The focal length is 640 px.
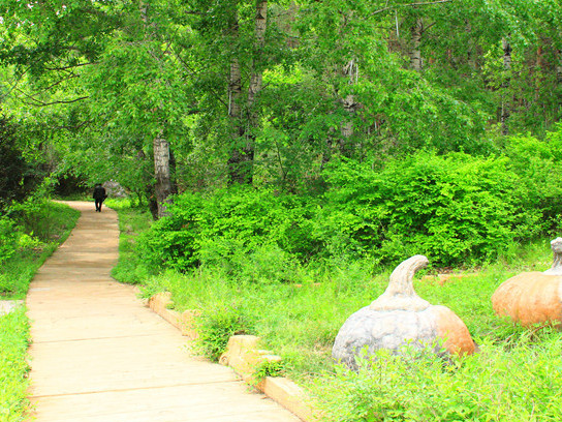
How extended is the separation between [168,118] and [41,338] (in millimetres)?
4797

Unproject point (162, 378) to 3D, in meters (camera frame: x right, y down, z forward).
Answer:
(-1.01, 1.42, 5.51)

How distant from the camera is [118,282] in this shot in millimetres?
12269

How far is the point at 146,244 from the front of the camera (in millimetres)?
11880

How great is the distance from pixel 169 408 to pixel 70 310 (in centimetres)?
514

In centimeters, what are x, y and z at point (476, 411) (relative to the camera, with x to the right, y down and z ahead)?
(88, 90, 294)

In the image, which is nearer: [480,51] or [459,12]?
[459,12]

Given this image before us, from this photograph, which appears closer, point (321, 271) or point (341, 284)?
point (341, 284)

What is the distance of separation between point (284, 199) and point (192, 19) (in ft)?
16.5

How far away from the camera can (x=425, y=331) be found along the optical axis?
14.5 feet

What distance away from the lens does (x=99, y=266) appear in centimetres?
1473

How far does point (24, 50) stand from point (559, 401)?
13528 millimetres

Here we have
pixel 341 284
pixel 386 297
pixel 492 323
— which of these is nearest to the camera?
pixel 386 297

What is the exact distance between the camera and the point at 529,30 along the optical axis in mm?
11928

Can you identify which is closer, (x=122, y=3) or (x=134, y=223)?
(x=122, y=3)

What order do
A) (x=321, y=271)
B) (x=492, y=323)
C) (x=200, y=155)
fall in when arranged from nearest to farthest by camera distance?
(x=492, y=323) → (x=321, y=271) → (x=200, y=155)

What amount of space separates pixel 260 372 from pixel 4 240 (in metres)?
9.46

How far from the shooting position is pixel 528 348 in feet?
15.7

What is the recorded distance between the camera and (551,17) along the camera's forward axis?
12.2 metres

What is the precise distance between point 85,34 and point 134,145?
2703 millimetres

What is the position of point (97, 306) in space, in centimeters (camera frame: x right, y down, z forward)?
(-274, 142, 962)

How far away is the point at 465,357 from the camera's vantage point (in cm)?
357

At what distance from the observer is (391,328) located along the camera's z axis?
4462 millimetres
